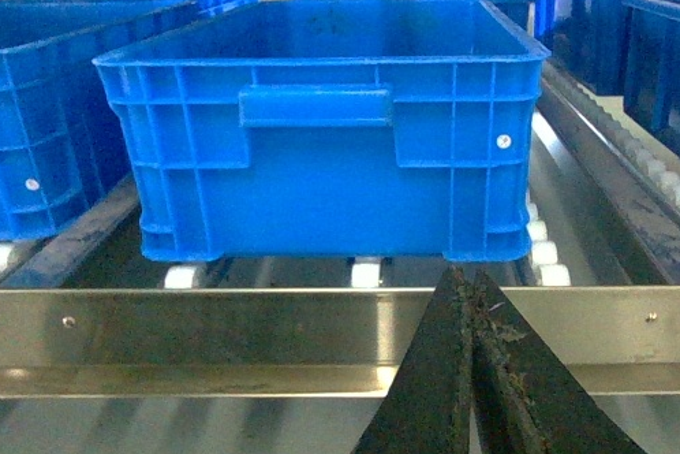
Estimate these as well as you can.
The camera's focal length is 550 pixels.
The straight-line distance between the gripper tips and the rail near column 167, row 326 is 34.1 centimeters.
